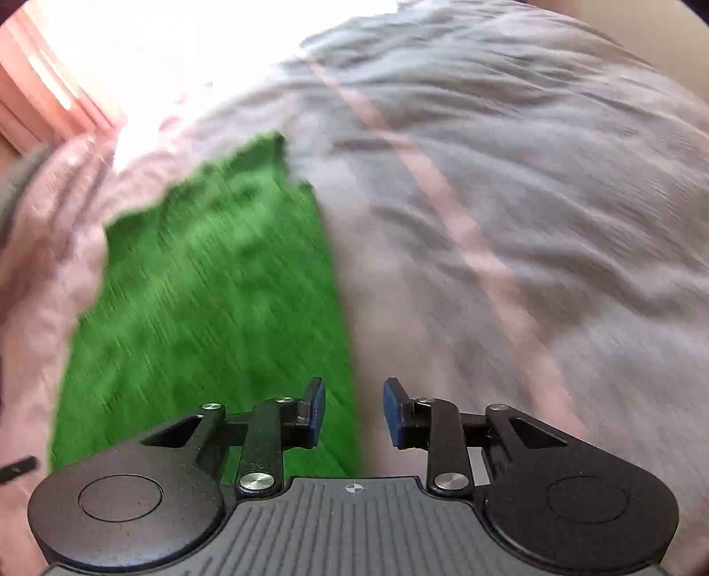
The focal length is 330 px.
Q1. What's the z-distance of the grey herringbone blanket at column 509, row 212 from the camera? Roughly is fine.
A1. 24 cm

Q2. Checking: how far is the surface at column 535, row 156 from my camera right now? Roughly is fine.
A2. 25 cm

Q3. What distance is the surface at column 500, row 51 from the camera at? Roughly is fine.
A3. 37 cm

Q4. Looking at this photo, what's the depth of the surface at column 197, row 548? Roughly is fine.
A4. 4 cm

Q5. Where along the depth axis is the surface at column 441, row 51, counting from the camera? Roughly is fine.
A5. 41 cm

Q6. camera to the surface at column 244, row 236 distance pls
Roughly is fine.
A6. 29 cm

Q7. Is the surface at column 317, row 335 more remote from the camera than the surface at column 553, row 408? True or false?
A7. True

